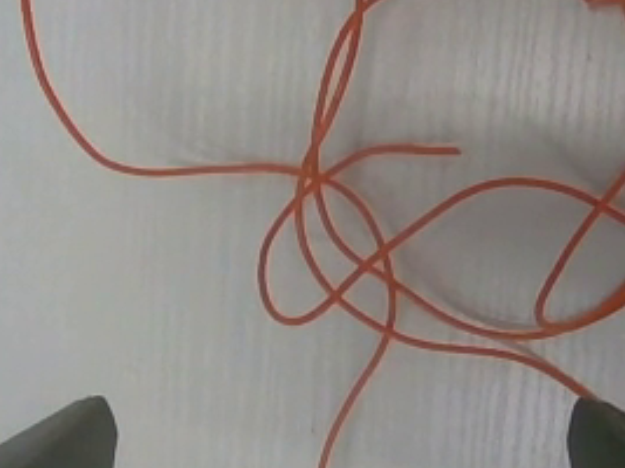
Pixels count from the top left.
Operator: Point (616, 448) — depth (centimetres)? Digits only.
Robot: 12.4
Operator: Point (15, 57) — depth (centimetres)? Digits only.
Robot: 27.2
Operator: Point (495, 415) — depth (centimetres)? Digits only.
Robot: 23.9
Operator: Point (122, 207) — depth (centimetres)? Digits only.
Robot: 26.8
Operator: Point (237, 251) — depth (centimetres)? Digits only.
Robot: 25.7
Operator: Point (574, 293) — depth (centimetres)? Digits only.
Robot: 22.5
